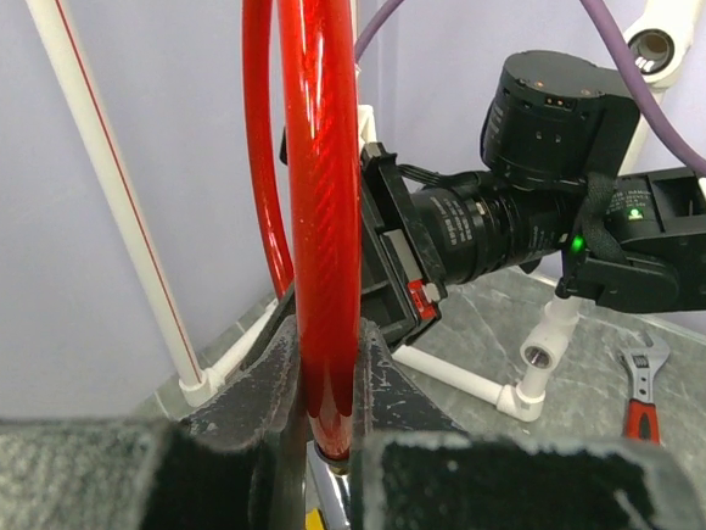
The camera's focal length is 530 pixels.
Measured from the camera, the farther of the spot at (492, 252) and the spot at (498, 318) is the spot at (498, 318).
In camera coordinates, the spot at (164, 333) has a depth of 57.8 centimetres.
In camera coordinates, the spot at (119, 457) has a depth of 3.3 centimetres.
